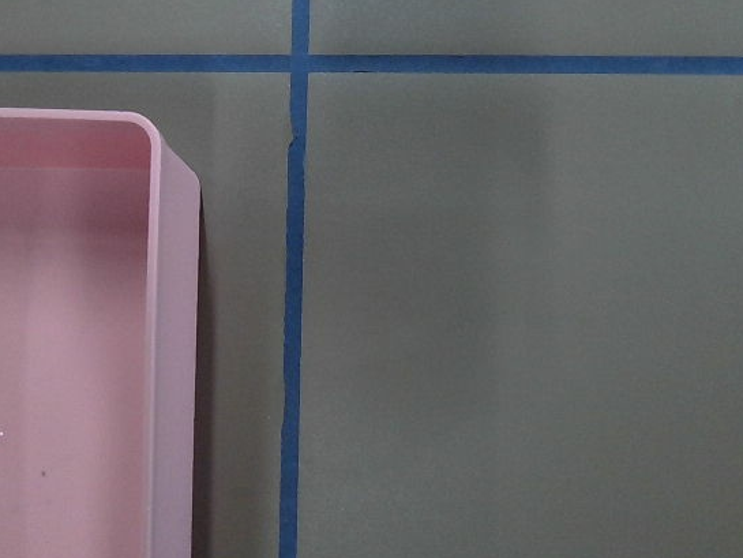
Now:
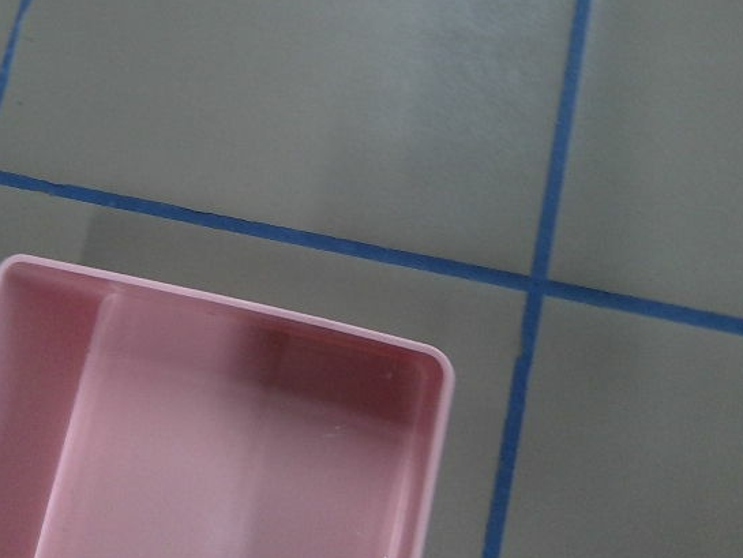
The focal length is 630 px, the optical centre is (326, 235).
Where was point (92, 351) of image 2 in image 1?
out of view
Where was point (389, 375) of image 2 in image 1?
hidden
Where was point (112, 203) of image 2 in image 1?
out of view
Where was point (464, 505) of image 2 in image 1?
[258, 307]
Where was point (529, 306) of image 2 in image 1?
[294, 87]
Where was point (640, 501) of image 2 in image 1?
[432, 263]
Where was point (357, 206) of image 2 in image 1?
[91, 14]
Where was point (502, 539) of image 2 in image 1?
[302, 331]
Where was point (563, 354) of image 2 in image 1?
[336, 130]
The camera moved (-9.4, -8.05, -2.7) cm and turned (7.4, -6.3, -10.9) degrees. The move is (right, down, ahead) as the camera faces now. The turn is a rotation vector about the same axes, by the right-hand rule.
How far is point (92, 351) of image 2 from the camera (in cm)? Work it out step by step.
In image 1: out of view, so can't triangulate
Depth ≈ 42.4 cm
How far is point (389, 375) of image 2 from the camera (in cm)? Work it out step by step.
In image 1: hidden, so can't triangulate
Depth ≈ 39.7 cm
